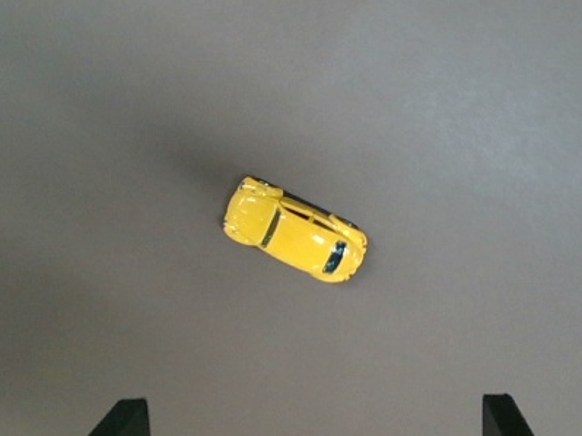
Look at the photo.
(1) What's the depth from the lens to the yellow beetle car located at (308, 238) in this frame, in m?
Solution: 0.389 m
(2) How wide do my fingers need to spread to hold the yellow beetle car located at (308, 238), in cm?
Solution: 4.5 cm
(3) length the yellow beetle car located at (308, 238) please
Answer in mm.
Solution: 102 mm
